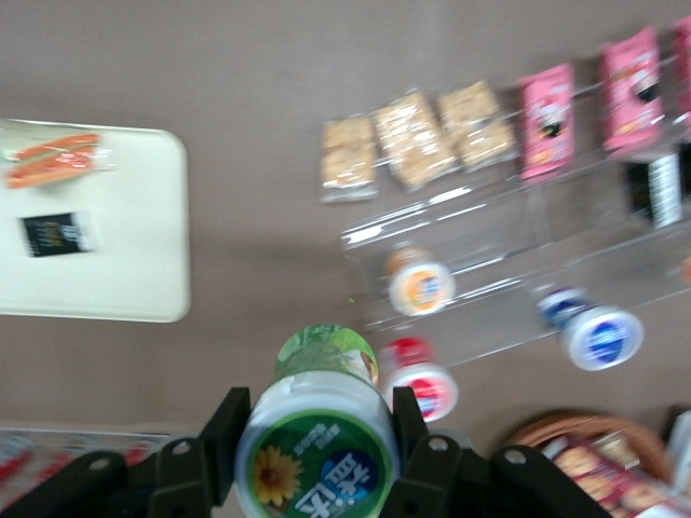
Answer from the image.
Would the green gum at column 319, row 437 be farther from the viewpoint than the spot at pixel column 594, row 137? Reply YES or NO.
NO
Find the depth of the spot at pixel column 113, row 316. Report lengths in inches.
23.6
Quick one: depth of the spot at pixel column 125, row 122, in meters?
0.540
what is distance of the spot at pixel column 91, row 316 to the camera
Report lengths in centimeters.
59.9
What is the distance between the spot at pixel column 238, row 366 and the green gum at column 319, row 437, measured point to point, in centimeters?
53.5
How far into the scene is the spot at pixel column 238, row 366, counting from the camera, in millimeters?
627
